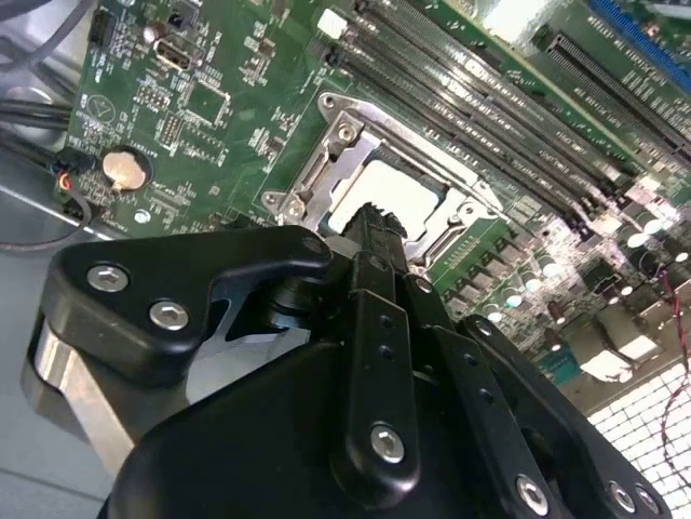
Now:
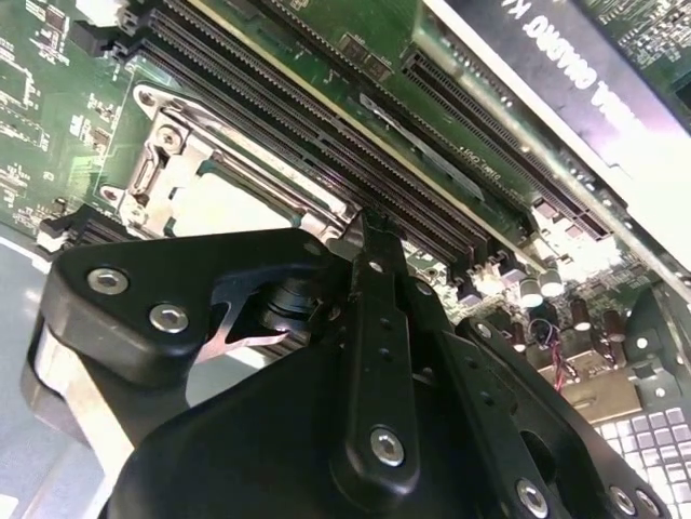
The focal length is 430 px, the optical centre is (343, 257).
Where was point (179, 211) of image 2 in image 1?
[337, 203]
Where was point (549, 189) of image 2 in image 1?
[653, 132]
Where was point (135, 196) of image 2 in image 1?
[299, 194]
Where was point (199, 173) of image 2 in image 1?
[364, 163]
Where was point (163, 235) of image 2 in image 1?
[318, 229]
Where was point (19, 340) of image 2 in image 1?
hidden
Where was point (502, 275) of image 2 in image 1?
[624, 209]
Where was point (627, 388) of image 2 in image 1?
out of view
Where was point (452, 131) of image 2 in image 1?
[573, 100]
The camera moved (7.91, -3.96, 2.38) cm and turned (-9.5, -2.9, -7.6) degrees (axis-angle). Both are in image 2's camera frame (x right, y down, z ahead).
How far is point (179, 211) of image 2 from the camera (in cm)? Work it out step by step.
In image 1: (337, 203)
Lens distortion: small
Without the rotation = (337, 203) rotated by (9.5, 2.9, 7.6) degrees = (371, 130)
Parallax in x = 371 − 179 = 192 px
Pixels from centre = 371 − 343 = 28 px
Depth = (focal length × move right − pixels from centre × move ahead) ÷ parallax = (430 × 7.91 − 28 × 2.38) ÷ 192 = (3401.3 − 66.64) ÷ 192 = 3334.66 ÷ 192 = 17.4 cm
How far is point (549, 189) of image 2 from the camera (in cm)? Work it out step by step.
In image 1: (653, 132)
Lens distortion: small
Without the rotation = (653, 132) rotated by (9.5, 2.9, 7.6) degrees = (728, 92)
Parallax in x = 728 − 549 = 179 px
Pixels from centre = 728 − 343 = 385 px
Depth = (focal length × move right − pixels from centre × move ahead) ÷ parallax = (430 × 7.91 − 385 × 2.38) ÷ 179 = (3401.3 − 916.3) ÷ 179 = 2485 ÷ 179 = 13.9 cm
